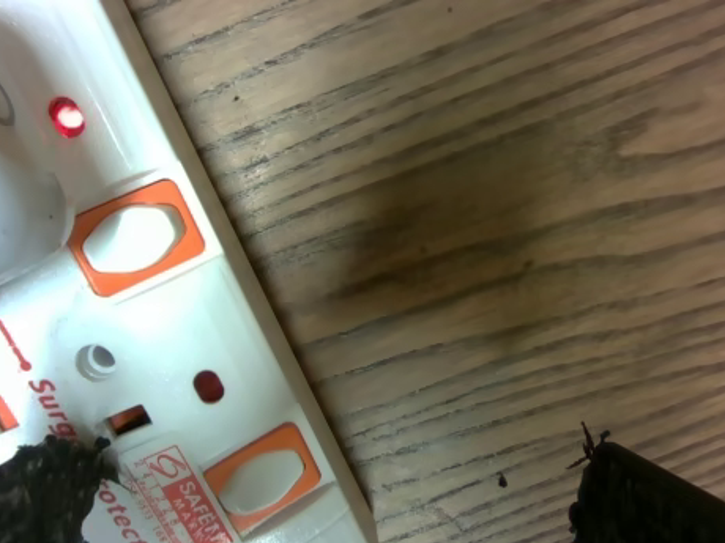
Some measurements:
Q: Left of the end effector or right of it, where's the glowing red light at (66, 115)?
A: left
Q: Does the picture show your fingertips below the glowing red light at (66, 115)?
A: yes
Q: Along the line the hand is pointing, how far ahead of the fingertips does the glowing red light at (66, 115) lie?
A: 0.7 in
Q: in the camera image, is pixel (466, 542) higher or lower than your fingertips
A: lower
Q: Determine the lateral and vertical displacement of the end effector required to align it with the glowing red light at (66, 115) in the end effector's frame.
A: left by 1.8 in, up by 2.4 in
